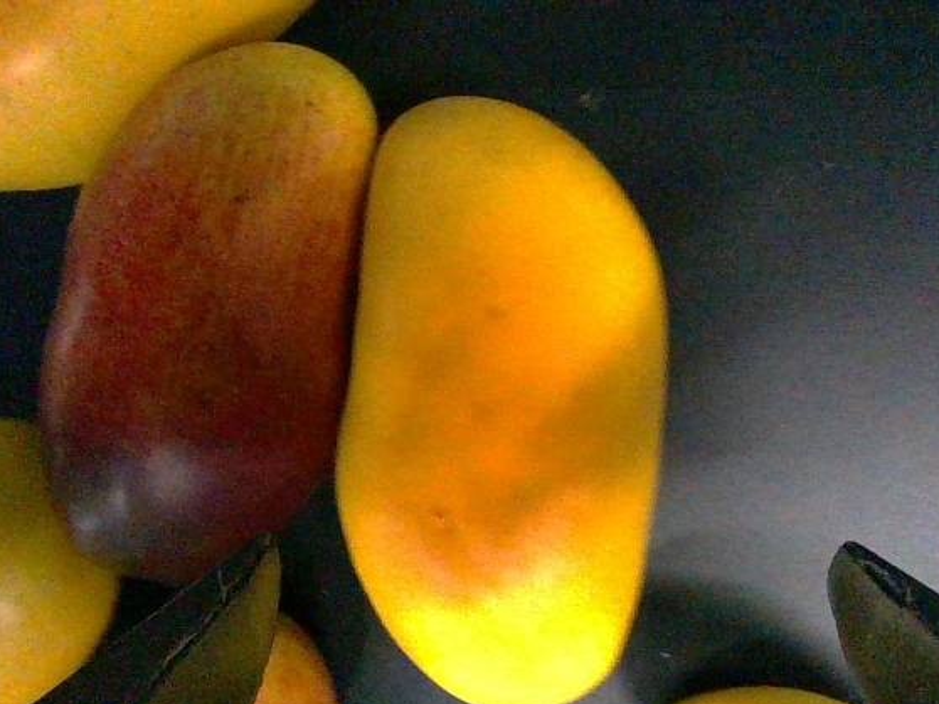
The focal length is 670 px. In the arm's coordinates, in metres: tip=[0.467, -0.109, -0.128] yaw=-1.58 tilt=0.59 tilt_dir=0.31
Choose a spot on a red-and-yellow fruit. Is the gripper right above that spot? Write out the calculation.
Red-and-yellow fruit: pixel (204, 304)
Where the gripper would land: (559, 550)
Error right in the picture ~ -0.063 m
Error up in the picture ~ 0.041 m
Picture right, in the arm's axes = (cos(yaw), sin(yaw)) = (cos(-1.58), sin(-1.58)) = (-0.009, -1.000)
Picture up, in the arm's axes = (-sin(yaw), cos(yaw)) = (1.000, -0.009)
Move = error right * picture right + error up * picture up = -0.063 * (-0.009, -1.000) + 0.041 * (1.000, -0.009) = (0.042, 0.063) m
New position = tip + move = (0.467, -0.109) + (0.042, 0.063) = (0.509, -0.046) m
Length of the move = sqrt(0.042**2 + 0.063**2) = 0.076 m
Lined up (within 0.02 m)? 0.076 >= 0.02, so no
